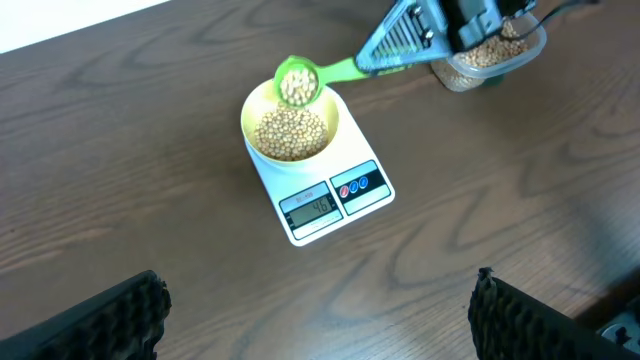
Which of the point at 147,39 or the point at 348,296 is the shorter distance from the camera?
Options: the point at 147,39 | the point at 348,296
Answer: the point at 348,296
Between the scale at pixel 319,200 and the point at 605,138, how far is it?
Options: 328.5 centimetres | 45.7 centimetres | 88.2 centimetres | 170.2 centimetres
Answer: 45.7 centimetres
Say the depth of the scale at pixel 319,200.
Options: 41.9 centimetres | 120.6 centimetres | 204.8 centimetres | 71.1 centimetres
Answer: 41.9 centimetres
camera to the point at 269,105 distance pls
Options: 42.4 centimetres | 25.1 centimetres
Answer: 42.4 centimetres
